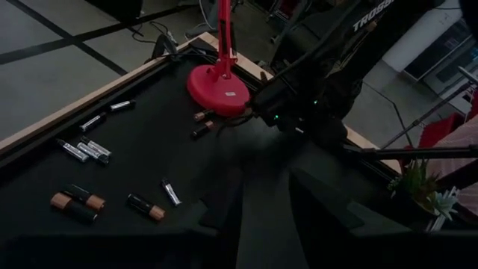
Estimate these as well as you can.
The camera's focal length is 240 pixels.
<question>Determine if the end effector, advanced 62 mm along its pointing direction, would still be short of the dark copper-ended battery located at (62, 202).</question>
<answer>yes</answer>
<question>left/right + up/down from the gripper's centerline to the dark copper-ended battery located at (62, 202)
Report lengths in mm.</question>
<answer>206 left, then 102 down</answer>
